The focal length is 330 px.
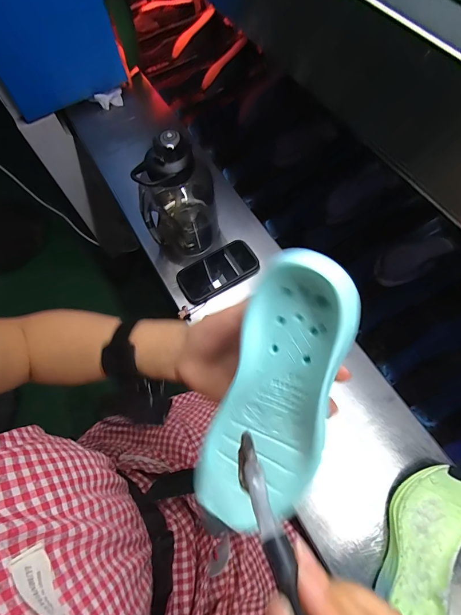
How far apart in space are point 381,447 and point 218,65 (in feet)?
3.383

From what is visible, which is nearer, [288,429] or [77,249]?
[288,429]

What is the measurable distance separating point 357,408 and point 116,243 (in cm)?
131.1

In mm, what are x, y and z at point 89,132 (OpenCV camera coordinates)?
(-405, -499, 955)

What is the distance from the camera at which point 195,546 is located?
39.3 cm

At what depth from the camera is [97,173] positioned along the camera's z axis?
46.01 inches

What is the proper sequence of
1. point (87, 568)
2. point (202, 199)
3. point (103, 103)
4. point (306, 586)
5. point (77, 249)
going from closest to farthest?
1. point (306, 586)
2. point (87, 568)
3. point (202, 199)
4. point (103, 103)
5. point (77, 249)

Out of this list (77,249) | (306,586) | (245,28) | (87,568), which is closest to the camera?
(306,586)

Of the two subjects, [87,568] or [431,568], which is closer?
[87,568]

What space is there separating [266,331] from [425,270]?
21.23 inches

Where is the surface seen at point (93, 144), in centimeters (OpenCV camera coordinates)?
(-41.0, -48.7, 99.8)

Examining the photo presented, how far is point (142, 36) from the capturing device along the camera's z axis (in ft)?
3.526

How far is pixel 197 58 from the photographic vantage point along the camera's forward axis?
1.013 m

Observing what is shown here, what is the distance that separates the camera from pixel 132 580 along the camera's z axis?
25.9 centimetres

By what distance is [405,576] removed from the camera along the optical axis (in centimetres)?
41.2

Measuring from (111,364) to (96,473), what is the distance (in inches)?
3.82

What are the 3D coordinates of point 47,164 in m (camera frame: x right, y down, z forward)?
(-0.611, -0.475, 1.108)

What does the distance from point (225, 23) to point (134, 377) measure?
1.142 m

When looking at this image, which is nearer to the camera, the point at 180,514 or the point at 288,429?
the point at 288,429

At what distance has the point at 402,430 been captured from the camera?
506 mm

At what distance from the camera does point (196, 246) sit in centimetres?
65.4

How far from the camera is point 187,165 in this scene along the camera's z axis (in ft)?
1.655

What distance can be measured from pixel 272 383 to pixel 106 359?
0.170 m
